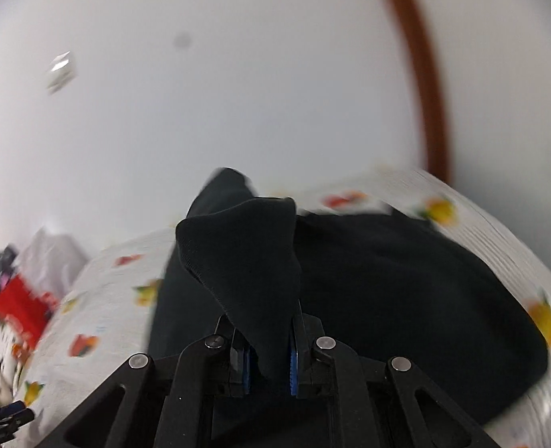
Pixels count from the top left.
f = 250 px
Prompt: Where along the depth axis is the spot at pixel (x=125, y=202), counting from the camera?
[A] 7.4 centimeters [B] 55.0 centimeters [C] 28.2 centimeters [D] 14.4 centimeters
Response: B

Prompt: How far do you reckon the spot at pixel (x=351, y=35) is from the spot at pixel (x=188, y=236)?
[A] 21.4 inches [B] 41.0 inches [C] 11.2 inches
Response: A

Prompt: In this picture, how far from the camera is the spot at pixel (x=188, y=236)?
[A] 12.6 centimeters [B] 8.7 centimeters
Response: B

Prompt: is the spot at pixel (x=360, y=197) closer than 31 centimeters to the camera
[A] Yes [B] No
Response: B

